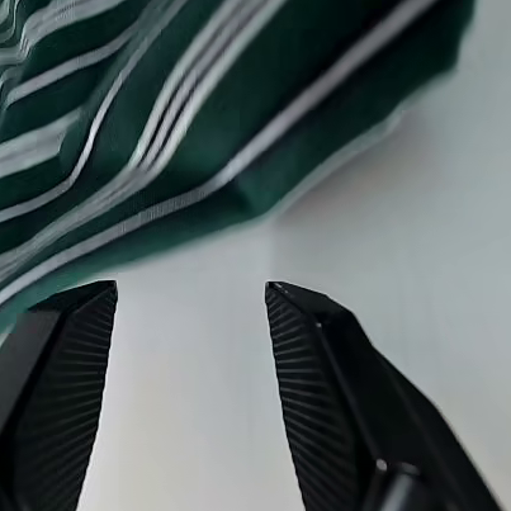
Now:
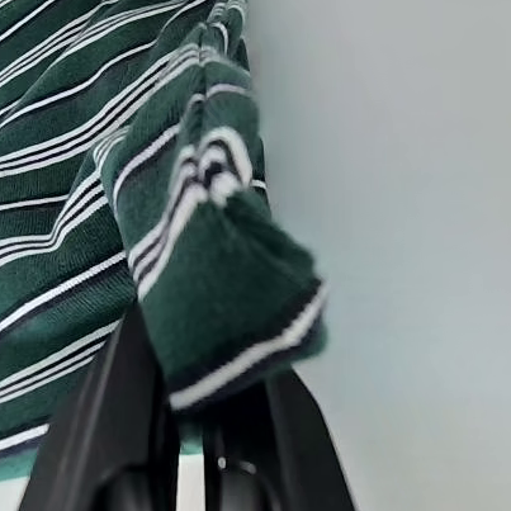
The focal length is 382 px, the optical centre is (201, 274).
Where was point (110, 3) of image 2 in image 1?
out of view
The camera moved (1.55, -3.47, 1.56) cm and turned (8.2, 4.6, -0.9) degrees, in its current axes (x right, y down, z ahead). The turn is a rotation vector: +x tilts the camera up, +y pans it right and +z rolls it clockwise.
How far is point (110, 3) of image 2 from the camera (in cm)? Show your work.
Same point in image 1: out of view, so can't triangulate
Depth by eye ≈ 16.6 cm
